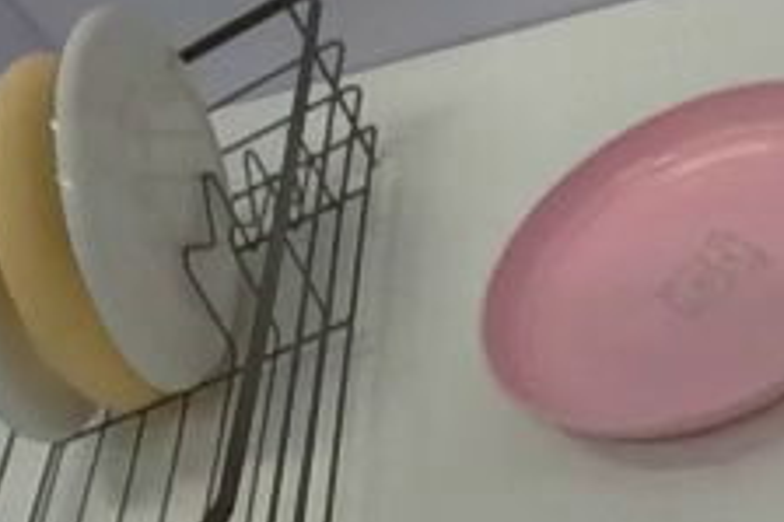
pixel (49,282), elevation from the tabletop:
14cm
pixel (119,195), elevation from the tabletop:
14cm
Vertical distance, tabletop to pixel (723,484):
0cm
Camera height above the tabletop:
41cm
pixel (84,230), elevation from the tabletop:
15cm
